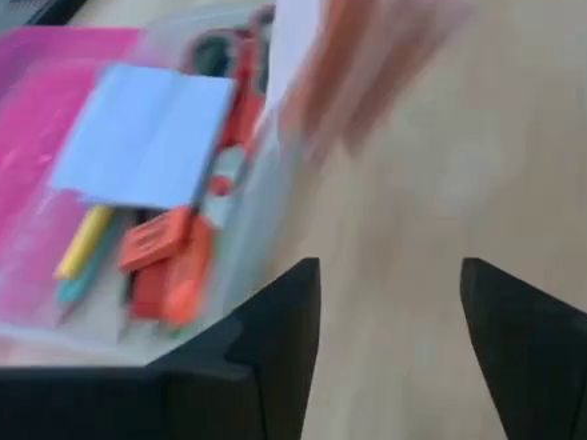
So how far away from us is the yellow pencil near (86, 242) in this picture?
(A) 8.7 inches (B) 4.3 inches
A
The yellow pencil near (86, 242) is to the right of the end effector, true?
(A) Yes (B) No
B
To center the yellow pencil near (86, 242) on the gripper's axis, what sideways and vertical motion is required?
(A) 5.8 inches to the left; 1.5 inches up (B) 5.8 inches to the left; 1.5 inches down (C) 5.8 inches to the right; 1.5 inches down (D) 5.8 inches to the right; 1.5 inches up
B
